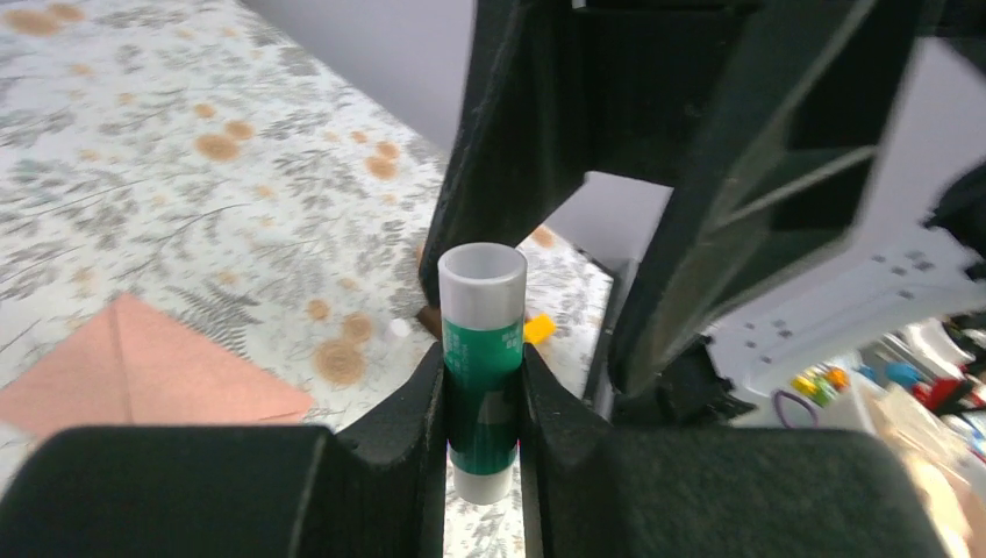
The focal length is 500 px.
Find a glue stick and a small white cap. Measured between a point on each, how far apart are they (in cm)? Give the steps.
Glue stick: at (480, 267), depth ≈ 11.2 cm
Small white cap: at (480, 488), depth ≈ 13.1 cm
Difference across the image ≈ 5.7 cm
Depth difference = 13.1 - 11.2 = 1.9 cm
Total distance = sqrt(difference across the image^2 + depth difference^2) = sqrt(5.7^2 + 1.9^2) = 6.0 cm
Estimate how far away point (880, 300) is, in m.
0.376
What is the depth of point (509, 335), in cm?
11.4
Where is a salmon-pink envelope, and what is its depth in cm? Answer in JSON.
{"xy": [138, 371], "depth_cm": 35.1}
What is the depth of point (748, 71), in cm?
8.8
